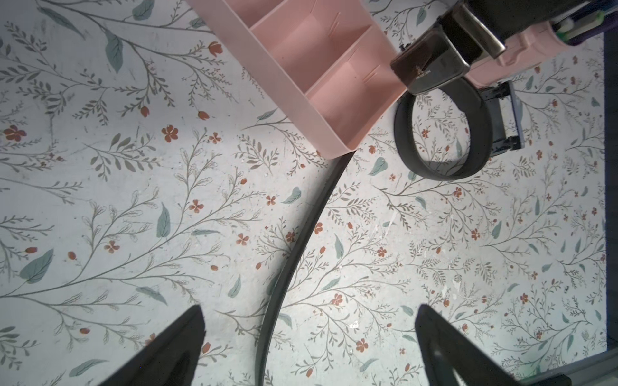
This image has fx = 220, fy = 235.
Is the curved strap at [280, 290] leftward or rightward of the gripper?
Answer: left
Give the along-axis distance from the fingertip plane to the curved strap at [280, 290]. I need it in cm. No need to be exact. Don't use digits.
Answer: eleven centimetres
